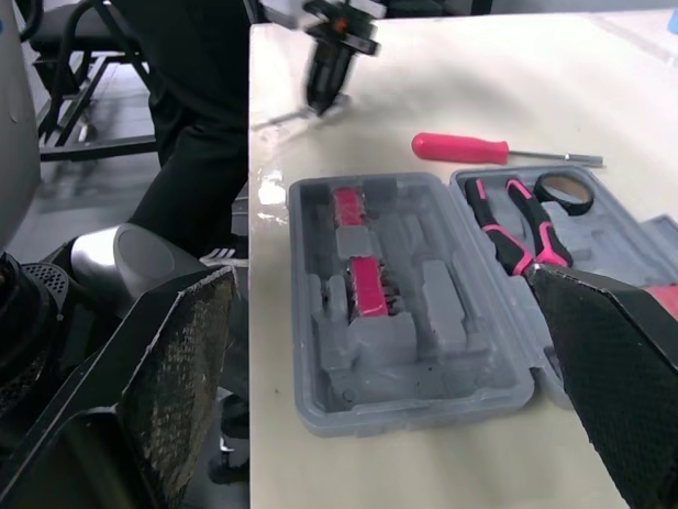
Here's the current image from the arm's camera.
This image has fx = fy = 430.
In three-dimensional space, how far apart are pixel column 582, row 113 and the tool case seen at column 431, row 308?
1) 153 cm 2) 34 cm 3) 72 cm 4) 16 cm
2)
How far is the tool case seen at column 431, row 308 from me, looking through this camera?
1) 25 cm 2) 54 cm
1)
What is the depth value of pixel column 582, row 113?
1) 45 cm 2) 75 cm
1)
